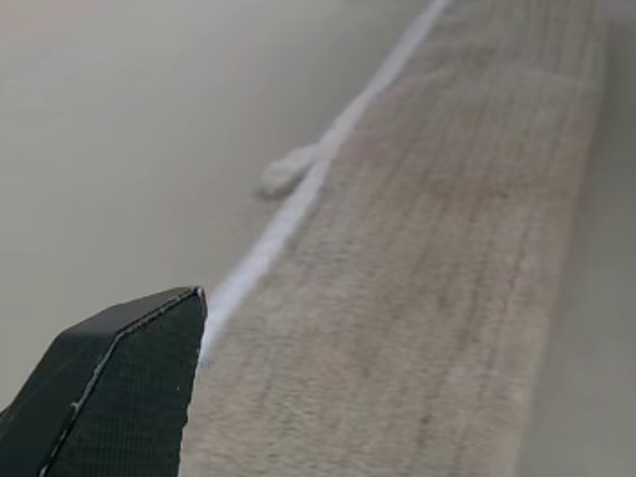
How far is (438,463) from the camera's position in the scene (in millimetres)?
173

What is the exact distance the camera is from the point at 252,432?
0.632ft

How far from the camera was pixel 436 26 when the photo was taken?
418 millimetres

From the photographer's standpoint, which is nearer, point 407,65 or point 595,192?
point 595,192

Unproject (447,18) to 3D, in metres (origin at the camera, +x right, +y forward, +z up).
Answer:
(0.078, 0.425, 0.132)

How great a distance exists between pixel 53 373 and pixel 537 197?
0.706 ft

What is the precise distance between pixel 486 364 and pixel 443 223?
0.069 m

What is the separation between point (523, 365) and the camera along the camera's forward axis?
7.71 inches

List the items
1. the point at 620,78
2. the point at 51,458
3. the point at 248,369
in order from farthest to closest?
the point at 620,78 > the point at 248,369 > the point at 51,458

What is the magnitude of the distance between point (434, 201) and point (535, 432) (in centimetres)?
10.8

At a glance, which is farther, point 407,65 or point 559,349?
point 407,65

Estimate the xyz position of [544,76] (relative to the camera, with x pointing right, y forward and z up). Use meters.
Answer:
(0.110, 0.338, 0.078)

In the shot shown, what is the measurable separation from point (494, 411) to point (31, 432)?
5.59 inches

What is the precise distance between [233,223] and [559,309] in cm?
13.3

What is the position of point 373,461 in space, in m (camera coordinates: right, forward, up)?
(0.014, 0.176, -0.056)

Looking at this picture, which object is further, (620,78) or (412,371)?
(620,78)

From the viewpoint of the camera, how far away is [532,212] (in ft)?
0.821

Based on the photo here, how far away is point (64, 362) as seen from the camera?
7.4 centimetres

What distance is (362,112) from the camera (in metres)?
0.340

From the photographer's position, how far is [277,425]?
0.193 m

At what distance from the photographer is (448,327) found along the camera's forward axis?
20.8cm

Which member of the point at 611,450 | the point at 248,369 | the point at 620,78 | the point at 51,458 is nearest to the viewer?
the point at 51,458
